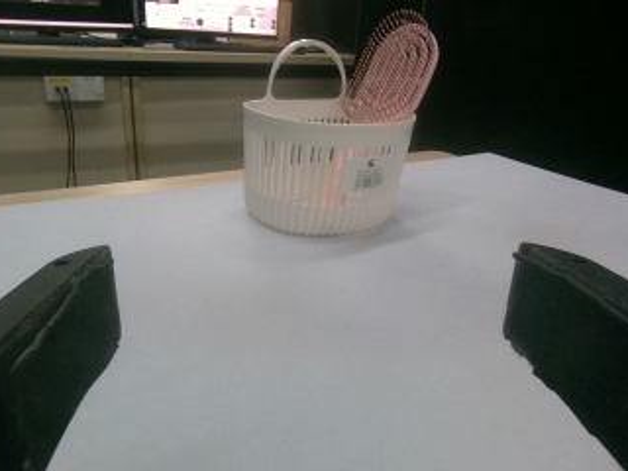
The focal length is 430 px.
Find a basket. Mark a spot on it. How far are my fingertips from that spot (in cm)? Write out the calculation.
Where the fingertips would meet: pixel (306, 263), depth ≈ 11.4 cm
Basket: pixel (322, 161), depth ≈ 33.8 cm
Ahead = object depth − fingertip depth = 33.8 − 11.4 = 22.4 cm
Right of the fingertips ≈ 3.2 cm
Down from the fingertips ≈ -6.6 cm
Distance = √(ahead² + right² + down²) = √(22.4² + 3.2² + (-6.6)²) = 23.6 cm
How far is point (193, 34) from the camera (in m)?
1.727
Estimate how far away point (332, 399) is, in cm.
21.3
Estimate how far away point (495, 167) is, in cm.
59.8
